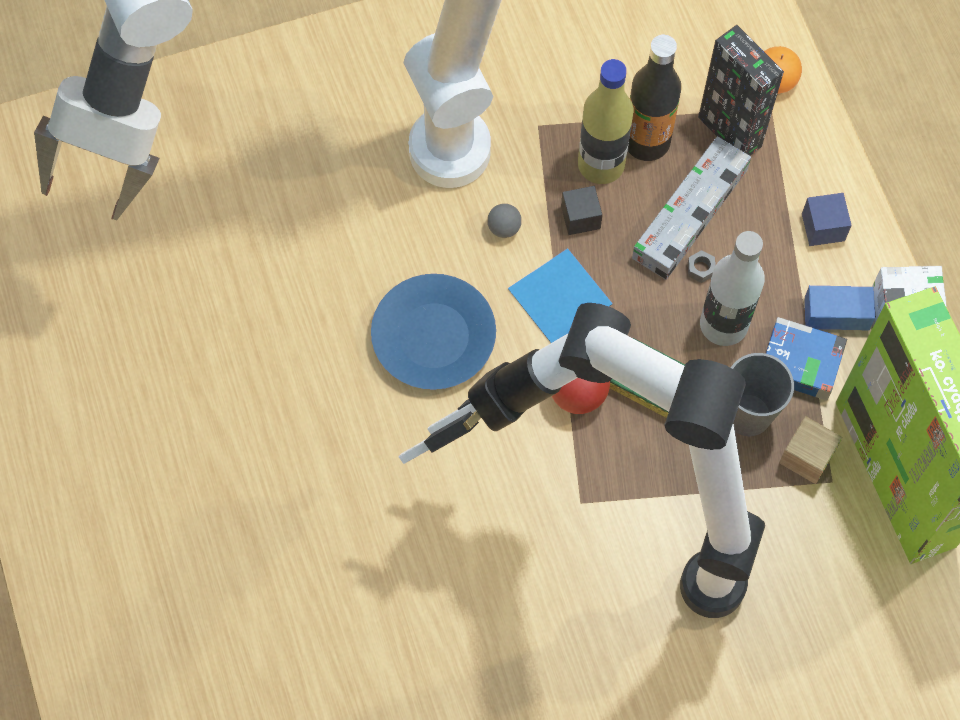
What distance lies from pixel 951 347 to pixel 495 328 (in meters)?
0.571

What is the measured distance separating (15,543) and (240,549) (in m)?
0.264

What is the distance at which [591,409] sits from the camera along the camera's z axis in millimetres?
2278

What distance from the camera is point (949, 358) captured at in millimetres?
2015

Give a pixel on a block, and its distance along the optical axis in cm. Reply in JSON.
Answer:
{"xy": [826, 219], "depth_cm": 236.0}

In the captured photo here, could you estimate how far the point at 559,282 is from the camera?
237.4 cm

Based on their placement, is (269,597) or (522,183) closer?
(269,597)

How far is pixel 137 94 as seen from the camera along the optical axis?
2048 millimetres

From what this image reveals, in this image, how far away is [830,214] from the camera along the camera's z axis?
7.750 ft

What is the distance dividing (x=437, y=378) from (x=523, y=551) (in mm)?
235

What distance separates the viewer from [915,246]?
10.547 ft

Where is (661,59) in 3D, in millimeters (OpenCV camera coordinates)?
(211, -349, 2236)

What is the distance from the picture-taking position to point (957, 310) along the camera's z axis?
317.2 centimetres

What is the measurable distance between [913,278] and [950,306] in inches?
36.13

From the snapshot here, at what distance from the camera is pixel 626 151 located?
2383 mm

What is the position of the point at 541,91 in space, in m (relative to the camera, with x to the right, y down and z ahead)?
(0.079, -0.346, 2.477)

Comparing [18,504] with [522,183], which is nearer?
[18,504]

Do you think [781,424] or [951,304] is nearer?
[781,424]
